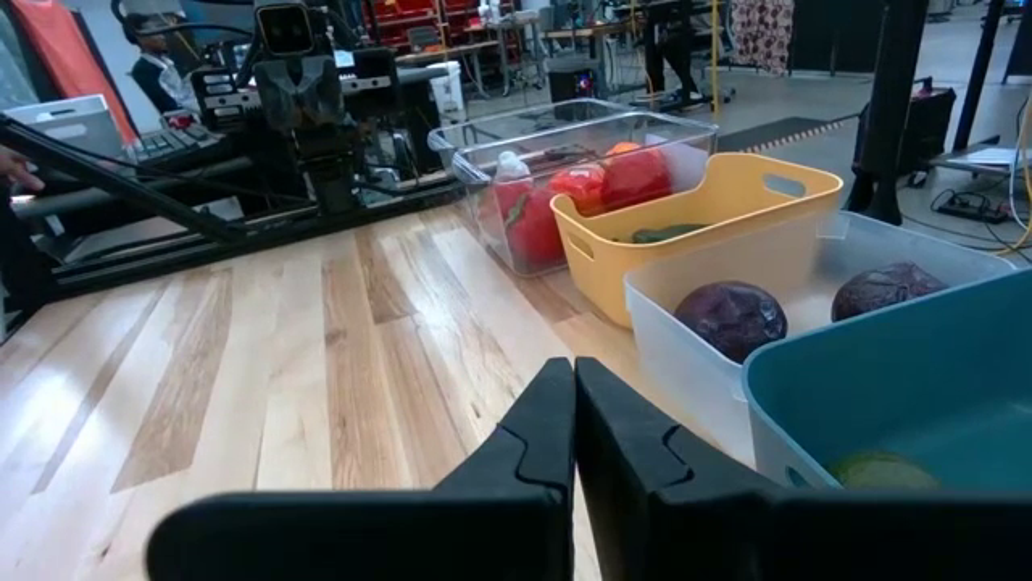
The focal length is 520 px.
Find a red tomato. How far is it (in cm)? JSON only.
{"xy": [532, 231], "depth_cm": 48.3}
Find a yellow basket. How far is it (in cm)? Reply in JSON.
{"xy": [732, 202], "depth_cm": 49.0}
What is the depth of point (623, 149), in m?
0.585
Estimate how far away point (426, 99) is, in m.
1.203
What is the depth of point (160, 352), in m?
0.471
